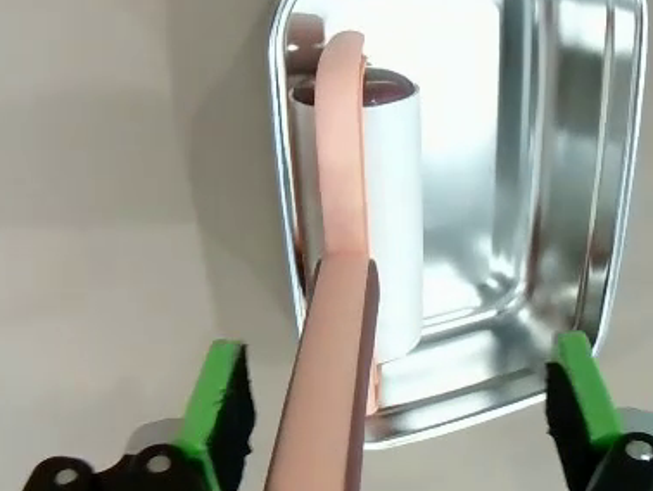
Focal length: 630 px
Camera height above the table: 8.6 inches
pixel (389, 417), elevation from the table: 1.8 inches
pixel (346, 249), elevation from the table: 2.7 inches
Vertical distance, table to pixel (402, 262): 1.9 inches
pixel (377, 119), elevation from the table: 1.8 inches
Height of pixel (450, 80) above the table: 0.0 inches
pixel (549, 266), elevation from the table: 0.7 inches
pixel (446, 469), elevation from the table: 0.0 inches
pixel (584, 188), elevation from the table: 1.3 inches
